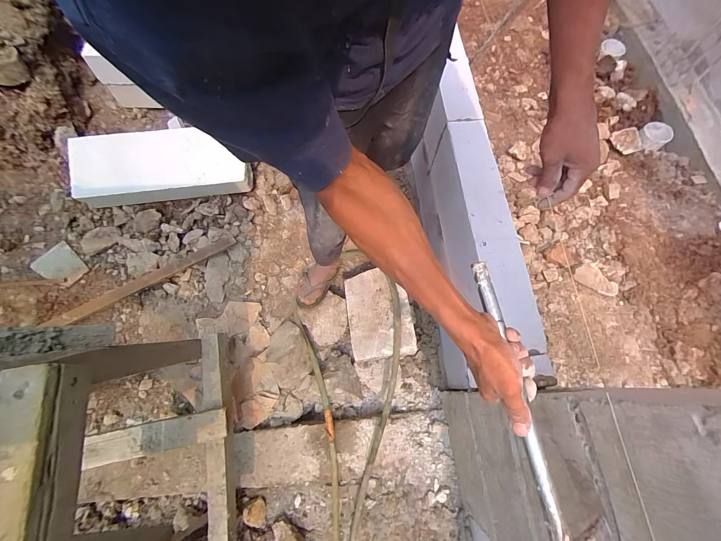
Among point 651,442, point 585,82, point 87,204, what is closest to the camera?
point 651,442

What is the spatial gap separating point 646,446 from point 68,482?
1.853 ft

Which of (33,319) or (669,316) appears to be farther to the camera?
(669,316)

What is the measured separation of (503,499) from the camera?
59.0 centimetres

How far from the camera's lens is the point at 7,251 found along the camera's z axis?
0.916 metres

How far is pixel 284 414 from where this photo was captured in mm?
937

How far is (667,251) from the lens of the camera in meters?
1.122

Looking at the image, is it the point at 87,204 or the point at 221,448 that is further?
the point at 87,204

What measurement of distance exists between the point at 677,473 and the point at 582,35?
1.395 ft

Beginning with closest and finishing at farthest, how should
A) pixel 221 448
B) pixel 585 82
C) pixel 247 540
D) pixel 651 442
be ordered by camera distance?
pixel 651 442 < pixel 585 82 < pixel 221 448 < pixel 247 540

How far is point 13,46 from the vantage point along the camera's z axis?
33.17 inches

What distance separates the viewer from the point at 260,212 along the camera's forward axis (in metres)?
1.089

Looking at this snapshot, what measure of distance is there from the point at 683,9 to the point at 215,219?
214.5 cm

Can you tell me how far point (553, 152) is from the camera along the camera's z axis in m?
0.369

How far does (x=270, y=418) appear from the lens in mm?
922

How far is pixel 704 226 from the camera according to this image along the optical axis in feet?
3.800

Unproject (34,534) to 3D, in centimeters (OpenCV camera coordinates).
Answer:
(-28.8, 23.4, 26.9)

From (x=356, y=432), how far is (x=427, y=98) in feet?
2.938

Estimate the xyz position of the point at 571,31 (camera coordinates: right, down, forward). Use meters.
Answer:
(0.218, -0.248, 0.315)

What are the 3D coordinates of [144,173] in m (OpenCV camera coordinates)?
(-0.685, -0.309, 0.965)

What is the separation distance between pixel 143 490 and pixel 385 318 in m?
0.800

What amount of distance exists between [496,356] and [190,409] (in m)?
0.922
